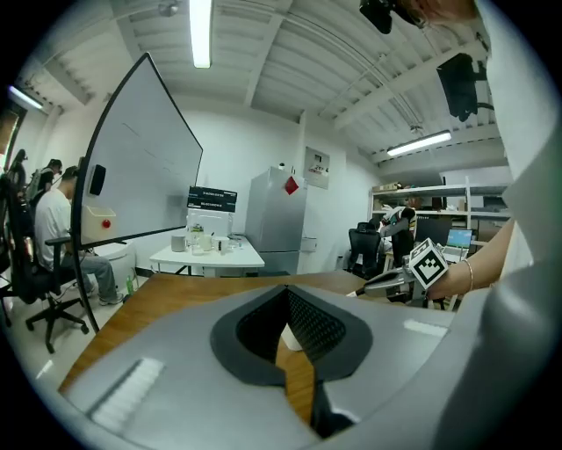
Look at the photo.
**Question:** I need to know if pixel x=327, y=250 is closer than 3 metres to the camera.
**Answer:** yes

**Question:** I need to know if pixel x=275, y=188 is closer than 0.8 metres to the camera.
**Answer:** no

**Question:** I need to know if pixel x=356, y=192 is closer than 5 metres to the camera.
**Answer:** yes

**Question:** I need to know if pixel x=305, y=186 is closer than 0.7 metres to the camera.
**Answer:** no

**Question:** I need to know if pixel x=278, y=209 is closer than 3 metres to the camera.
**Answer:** yes

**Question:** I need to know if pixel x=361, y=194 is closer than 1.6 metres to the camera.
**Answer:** no

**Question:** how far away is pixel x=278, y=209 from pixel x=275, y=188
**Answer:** 0.2 metres

